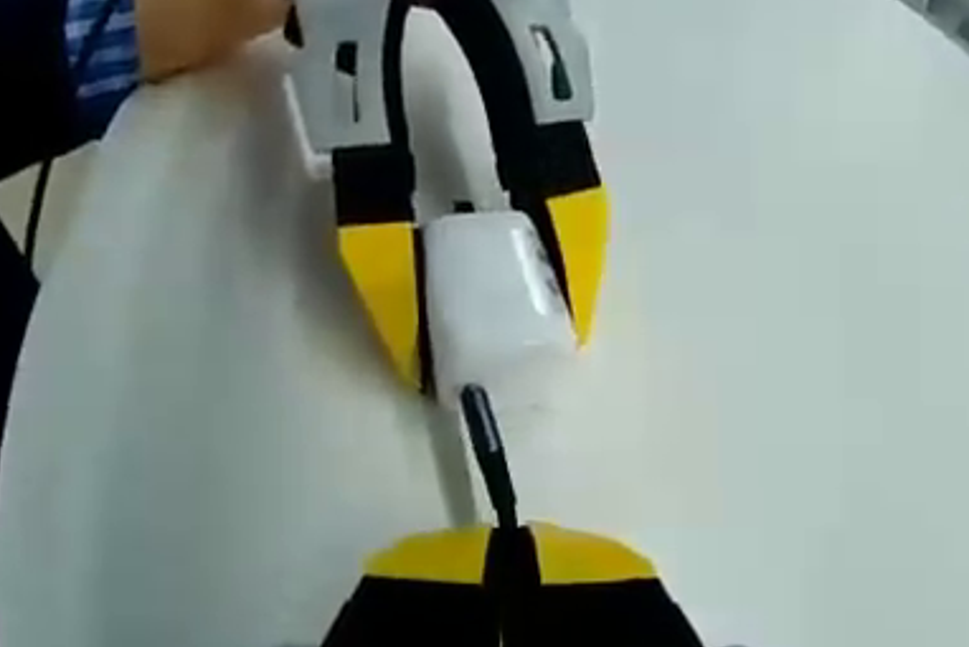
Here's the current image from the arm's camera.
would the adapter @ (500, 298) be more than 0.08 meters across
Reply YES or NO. NO.
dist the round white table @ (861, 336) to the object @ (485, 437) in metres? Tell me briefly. roughly 0.163 meters
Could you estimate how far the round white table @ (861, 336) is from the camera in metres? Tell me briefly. 0.188 meters from the camera.
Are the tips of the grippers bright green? No, the gripper tips are yellow.
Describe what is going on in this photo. Two grippers face each other over a pale table with a curved edge. The far one holds a small white block-like object between its jaws, while the near one holds a thin black piece that reaches toward it. Part of a person's arm with a blue striped sleeve shows at the upper left.
